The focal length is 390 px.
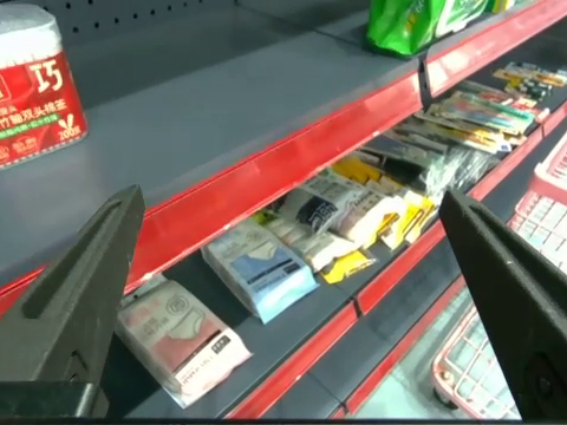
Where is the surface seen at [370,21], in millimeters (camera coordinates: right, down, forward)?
(93, -206, 424)

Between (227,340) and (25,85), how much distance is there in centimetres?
44.2

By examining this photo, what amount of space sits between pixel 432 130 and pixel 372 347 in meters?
0.60

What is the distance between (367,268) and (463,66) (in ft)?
1.29

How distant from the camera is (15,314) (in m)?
0.07

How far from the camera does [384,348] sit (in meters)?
1.04

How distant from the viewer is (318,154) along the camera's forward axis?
0.33 m

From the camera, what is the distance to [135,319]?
0.61 meters

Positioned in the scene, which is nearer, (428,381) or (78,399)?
(78,399)

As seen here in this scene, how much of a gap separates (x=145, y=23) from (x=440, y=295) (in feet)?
3.41

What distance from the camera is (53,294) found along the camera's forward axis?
83 millimetres

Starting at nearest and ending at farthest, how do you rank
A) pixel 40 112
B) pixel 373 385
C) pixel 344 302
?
pixel 40 112 → pixel 344 302 → pixel 373 385

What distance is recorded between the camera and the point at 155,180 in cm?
25.3

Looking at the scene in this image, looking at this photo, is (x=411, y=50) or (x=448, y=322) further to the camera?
(x=448, y=322)

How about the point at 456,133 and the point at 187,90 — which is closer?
the point at 187,90

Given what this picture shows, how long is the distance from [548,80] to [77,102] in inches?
59.99

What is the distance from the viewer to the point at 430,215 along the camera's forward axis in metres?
0.81

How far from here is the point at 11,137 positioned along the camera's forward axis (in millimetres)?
258

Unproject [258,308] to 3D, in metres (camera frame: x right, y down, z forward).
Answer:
(-0.043, 0.157, 0.629)

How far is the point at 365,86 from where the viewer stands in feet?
1.19

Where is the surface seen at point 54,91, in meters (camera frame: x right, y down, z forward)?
(-0.159, -0.084, 0.261)

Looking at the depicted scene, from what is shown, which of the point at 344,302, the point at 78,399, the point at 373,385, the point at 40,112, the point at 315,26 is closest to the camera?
the point at 78,399

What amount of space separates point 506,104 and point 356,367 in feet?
2.95
